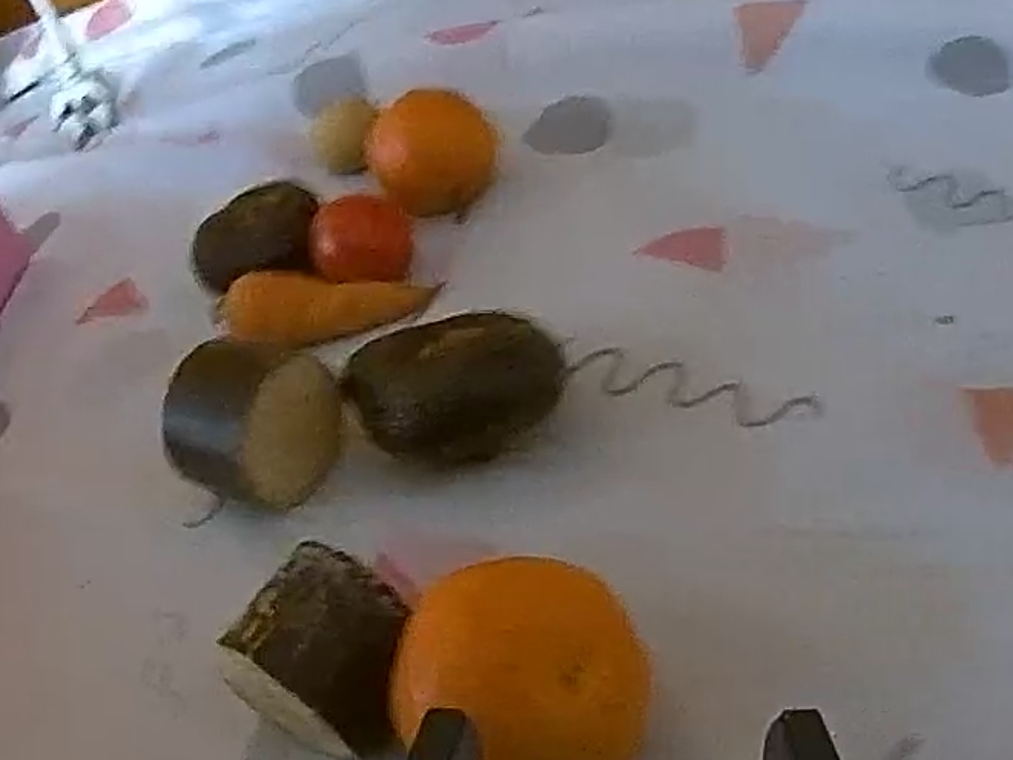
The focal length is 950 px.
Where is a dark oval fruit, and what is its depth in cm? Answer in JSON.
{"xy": [458, 387], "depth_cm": 19.2}
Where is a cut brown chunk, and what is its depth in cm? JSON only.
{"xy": [320, 667], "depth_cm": 14.5}
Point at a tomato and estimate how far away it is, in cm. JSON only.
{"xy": [361, 237], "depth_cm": 24.8}
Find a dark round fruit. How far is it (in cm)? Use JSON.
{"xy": [254, 234], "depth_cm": 25.3}
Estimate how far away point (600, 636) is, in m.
0.143
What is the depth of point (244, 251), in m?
0.252
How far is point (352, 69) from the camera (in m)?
0.323
